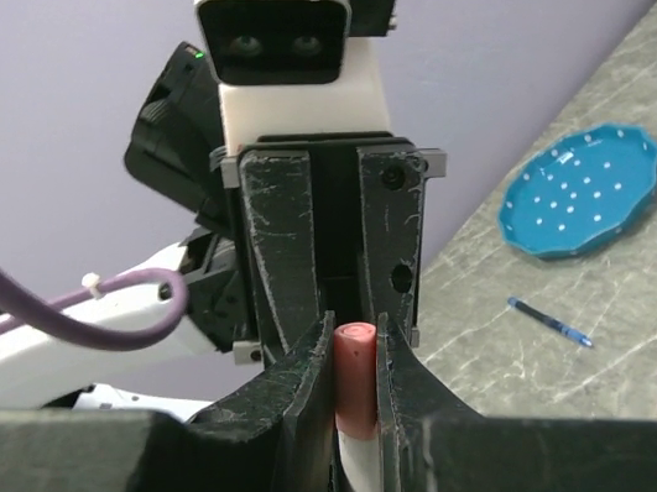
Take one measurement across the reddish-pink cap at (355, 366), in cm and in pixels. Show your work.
Actual size ≈ 3.0 cm
Edges: (355, 323), (355, 438)
Size in the image = 438 - 323 = 115 px
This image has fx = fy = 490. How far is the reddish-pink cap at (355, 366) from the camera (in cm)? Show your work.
Depth = focal length · actual size / size in the image = 490 · 3.0 / 115 = 12.8 cm
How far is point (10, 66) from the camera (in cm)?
51.2
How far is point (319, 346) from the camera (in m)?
0.114
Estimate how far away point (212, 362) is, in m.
0.688
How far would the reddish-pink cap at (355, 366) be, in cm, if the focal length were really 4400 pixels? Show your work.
Depth = focal length · actual size / size in the image = 4400 · 3.0 / 115 = 114.8 cm
